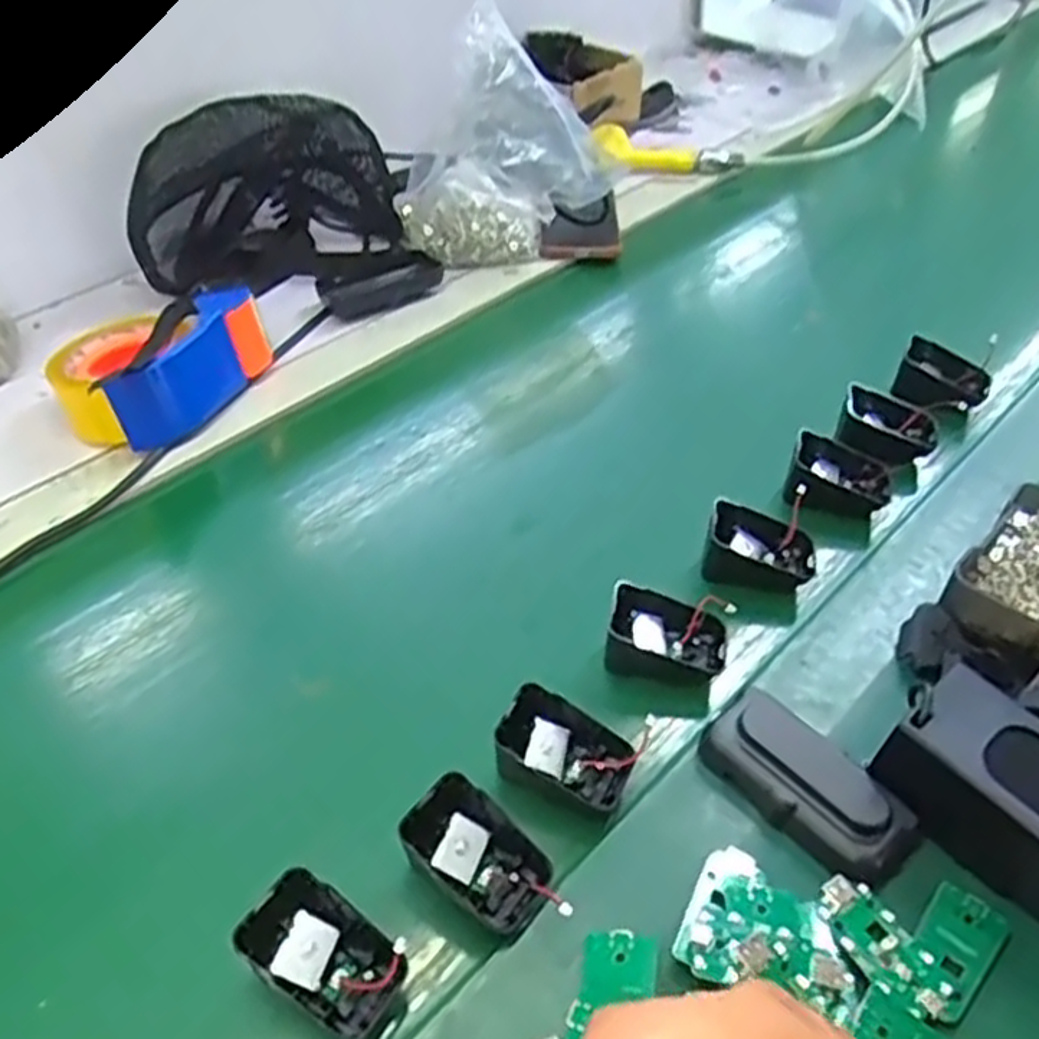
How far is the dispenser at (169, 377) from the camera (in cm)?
72.1
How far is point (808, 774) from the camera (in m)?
0.468
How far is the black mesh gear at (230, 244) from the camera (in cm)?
84.6
